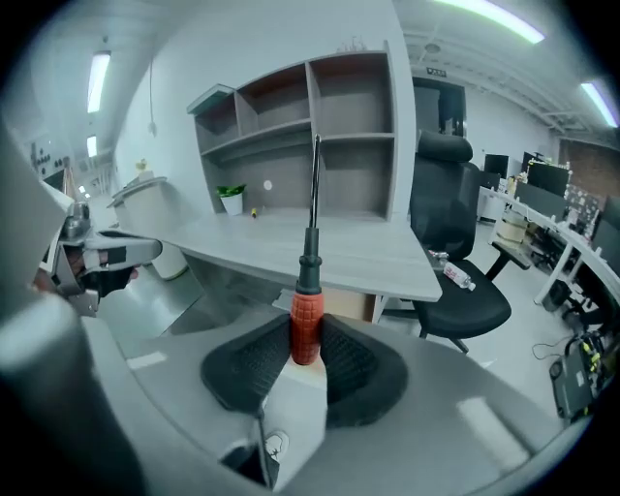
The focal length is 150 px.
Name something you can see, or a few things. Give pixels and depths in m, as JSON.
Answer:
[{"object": "screwdriver", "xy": [304, 315], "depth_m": 0.101}]

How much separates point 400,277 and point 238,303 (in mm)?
1070

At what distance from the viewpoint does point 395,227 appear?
433 mm

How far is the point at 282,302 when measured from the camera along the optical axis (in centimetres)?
74.5

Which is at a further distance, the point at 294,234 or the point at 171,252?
the point at 171,252

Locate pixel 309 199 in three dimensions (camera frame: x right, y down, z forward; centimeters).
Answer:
(0.3, -21.0, 66.0)

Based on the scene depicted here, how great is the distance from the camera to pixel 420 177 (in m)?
0.644

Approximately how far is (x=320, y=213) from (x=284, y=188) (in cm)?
25.7

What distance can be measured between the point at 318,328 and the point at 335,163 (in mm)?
602

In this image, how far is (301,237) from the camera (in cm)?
41.8

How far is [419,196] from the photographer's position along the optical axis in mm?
670

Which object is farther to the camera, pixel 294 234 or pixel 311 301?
pixel 294 234

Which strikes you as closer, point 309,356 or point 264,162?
point 309,356

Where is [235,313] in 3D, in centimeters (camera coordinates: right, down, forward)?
(-54.6, 51.5, 97.3)

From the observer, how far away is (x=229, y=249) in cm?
39.8

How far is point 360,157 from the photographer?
0.503 meters

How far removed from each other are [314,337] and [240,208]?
739 millimetres

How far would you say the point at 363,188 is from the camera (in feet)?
1.829
